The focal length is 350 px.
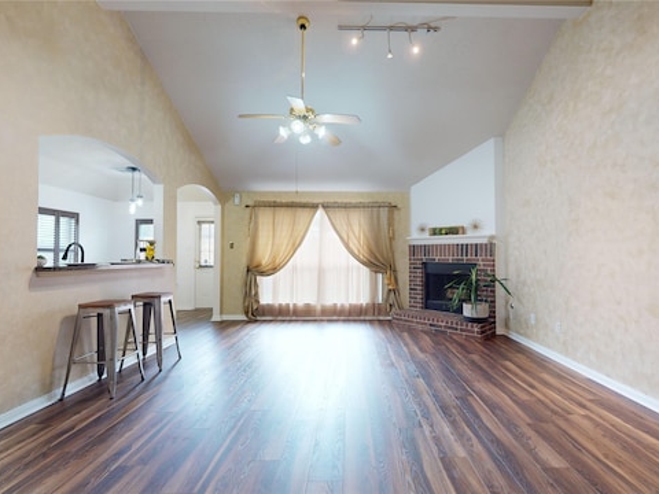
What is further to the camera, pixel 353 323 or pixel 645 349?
pixel 353 323

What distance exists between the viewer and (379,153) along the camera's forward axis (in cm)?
529

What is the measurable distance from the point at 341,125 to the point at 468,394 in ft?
12.0

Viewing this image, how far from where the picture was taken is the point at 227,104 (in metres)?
4.54

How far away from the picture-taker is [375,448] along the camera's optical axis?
205cm

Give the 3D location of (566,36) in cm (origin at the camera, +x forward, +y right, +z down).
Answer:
(340, 242, -215)

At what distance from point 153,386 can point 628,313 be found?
398cm

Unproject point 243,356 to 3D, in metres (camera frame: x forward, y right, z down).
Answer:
(4.06, -0.94, 1.22)

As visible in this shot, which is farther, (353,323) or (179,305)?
(179,305)

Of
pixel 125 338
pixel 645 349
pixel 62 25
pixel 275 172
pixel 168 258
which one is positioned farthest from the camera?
pixel 275 172

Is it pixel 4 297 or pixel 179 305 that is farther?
pixel 179 305

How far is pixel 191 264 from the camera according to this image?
25.4 ft

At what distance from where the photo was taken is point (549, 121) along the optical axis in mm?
3682

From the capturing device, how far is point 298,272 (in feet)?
20.9

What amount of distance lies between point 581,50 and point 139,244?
758 centimetres

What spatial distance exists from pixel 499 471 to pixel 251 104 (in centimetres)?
442

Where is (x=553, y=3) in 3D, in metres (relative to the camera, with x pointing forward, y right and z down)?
(2.98, 2.00, -2.16)

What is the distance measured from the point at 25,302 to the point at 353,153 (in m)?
4.06

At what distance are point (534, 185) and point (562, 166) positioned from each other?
523 mm

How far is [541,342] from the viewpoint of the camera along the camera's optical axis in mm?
3852

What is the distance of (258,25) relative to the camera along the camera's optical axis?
3.60m

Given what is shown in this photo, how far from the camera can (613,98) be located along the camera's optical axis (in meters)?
2.79

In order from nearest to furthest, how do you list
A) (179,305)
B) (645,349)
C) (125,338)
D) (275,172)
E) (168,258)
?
(645,349)
(125,338)
(168,258)
(275,172)
(179,305)
